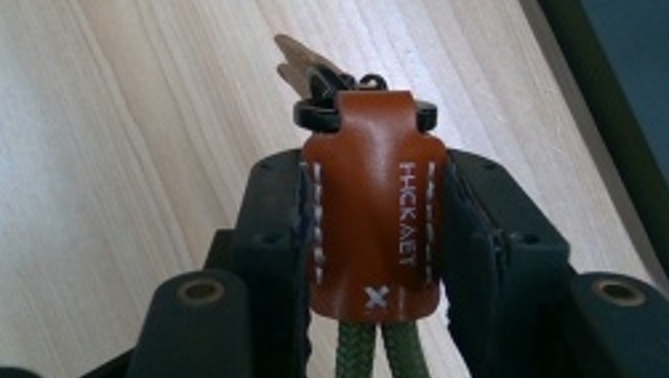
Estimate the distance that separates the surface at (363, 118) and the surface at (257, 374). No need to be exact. 4 centimetres
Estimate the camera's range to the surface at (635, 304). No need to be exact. 7 centimetres
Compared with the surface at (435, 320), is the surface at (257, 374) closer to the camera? yes
